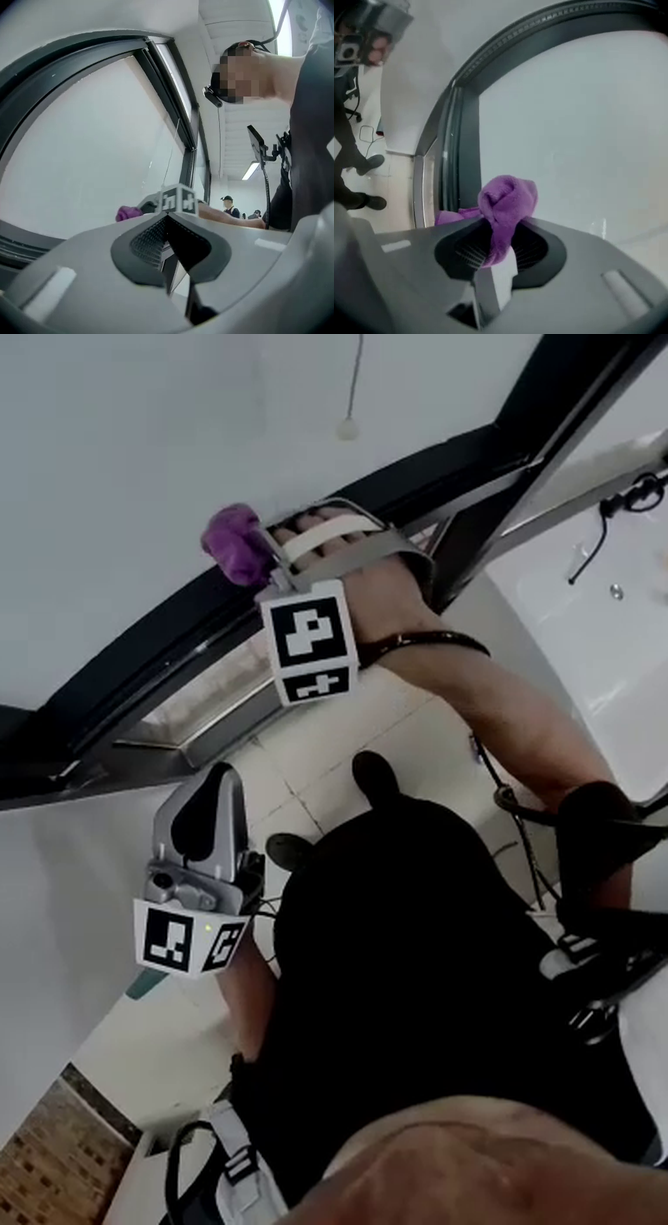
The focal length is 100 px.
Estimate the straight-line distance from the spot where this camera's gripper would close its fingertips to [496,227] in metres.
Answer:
0.03

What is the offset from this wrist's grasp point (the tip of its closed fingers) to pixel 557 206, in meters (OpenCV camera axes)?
(0.089, 0.007, 0.022)

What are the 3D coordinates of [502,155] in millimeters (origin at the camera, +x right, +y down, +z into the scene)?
(2, -23, 198)

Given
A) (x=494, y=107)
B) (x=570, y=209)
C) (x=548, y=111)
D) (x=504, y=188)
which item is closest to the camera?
(x=504, y=188)

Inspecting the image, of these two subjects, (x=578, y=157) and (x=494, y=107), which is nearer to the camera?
(x=578, y=157)

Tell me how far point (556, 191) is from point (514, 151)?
101mm

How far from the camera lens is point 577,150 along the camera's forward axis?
4.74 inches

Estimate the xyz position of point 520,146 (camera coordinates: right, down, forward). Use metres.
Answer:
(0.035, -0.037, 0.177)

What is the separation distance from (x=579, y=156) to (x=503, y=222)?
0.435 feet

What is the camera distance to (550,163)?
5.65 inches

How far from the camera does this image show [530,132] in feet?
0.55

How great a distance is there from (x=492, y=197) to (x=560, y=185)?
105 mm

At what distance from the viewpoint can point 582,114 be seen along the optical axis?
11.4cm

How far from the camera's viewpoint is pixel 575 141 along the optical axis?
0.12 m

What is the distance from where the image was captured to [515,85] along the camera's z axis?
0.19m

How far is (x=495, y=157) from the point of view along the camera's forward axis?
0.21 metres

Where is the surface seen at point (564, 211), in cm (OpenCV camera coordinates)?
(9.3, 6.5, 12.2)

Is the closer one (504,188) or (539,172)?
(504,188)

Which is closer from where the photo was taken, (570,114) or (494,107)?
(570,114)

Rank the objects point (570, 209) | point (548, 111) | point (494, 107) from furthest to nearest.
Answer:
point (494, 107), point (548, 111), point (570, 209)

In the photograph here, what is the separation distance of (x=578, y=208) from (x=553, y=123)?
0.447ft

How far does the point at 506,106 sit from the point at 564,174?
185mm

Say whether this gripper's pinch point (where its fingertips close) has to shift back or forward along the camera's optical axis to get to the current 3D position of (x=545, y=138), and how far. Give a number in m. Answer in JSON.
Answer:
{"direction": "forward", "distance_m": 0.044}

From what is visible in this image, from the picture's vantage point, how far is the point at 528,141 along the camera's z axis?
0.550ft

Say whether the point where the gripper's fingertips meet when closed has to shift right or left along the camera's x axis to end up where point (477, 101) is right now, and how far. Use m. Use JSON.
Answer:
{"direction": "left", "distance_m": 0.069}

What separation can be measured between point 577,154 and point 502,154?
134mm

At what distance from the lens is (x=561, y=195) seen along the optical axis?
0.421 ft
